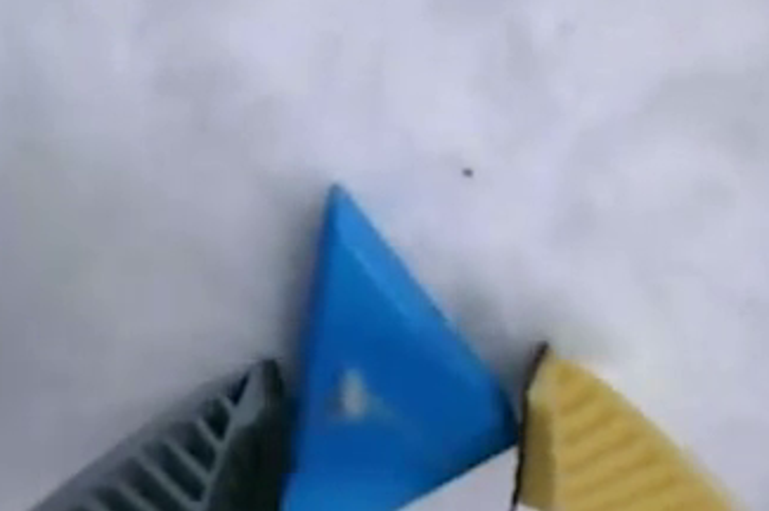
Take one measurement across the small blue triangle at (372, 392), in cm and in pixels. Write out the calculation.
Actual size ≈ 2.4 cm
Endpoints: (294, 381), (514, 412)
Size in the image = √((514 - 294)² + (412 - 381)²) = 222 px
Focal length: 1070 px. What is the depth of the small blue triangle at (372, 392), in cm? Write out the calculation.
Distance = focal length · actual size / size in the image = 1070 · 2.4 / 222 = 11.6 cm
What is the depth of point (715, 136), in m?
0.11
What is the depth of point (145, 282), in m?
0.12
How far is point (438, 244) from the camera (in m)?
0.11
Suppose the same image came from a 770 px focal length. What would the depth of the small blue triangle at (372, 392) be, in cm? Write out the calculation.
Distance = focal length · actual size / size in the image = 770 · 2.4 / 222 = 8.3 cm
